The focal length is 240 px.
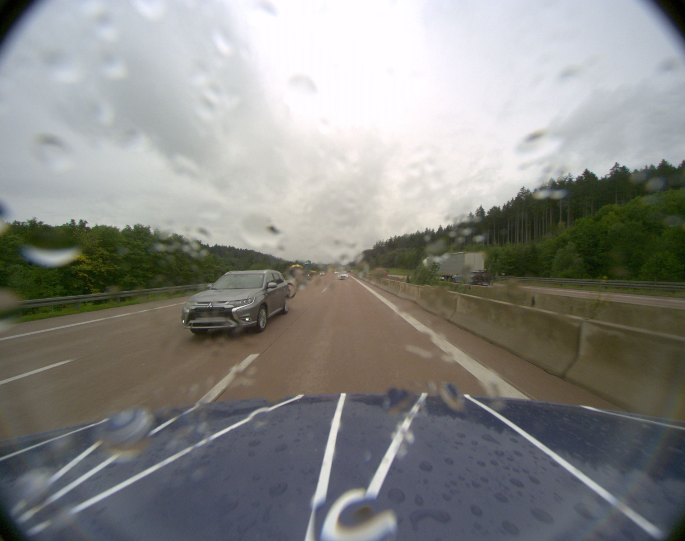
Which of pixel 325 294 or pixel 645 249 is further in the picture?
pixel 645 249

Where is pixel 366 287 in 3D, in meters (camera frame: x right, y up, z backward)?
(2.14, -1.31, -23.01)

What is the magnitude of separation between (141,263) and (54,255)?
1334 cm

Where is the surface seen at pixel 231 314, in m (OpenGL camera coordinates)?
(-2.63, -0.97, -5.64)

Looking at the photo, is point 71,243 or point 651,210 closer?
point 71,243

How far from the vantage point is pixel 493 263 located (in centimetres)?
2795

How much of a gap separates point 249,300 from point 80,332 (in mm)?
6243

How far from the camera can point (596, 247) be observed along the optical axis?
39.8 metres

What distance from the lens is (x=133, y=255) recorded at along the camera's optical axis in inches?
1747

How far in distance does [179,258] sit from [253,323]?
210 ft

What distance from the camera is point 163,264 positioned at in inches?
1986

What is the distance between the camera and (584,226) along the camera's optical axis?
41.4 meters

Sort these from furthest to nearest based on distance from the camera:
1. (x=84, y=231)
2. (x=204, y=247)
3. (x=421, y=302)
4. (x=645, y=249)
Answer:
1. (x=204, y=247)
2. (x=84, y=231)
3. (x=645, y=249)
4. (x=421, y=302)

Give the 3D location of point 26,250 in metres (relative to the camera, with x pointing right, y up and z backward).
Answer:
(-35.90, 2.53, -27.23)

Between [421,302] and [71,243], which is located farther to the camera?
[71,243]

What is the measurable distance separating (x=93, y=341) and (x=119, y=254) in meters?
47.5

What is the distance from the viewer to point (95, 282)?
42847 mm

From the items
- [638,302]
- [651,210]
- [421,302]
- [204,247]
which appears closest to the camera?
[421,302]

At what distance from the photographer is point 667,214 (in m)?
36.7

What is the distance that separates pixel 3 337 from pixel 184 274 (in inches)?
2245

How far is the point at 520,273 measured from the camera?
54.0 m

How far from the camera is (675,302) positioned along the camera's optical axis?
42.3 feet

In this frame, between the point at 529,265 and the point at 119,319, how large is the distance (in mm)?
67091
